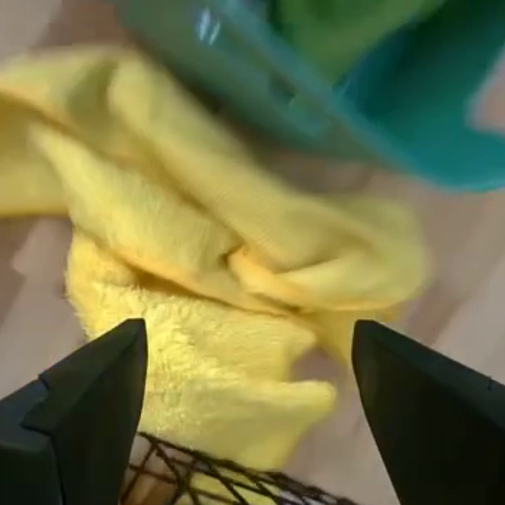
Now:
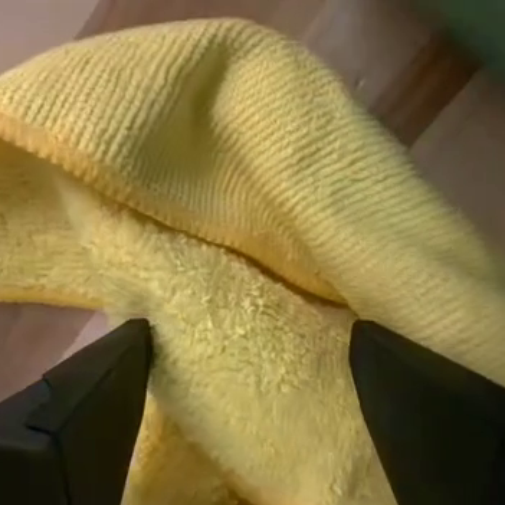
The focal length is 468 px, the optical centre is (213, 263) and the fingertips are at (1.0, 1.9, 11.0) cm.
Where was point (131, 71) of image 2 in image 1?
[70, 70]
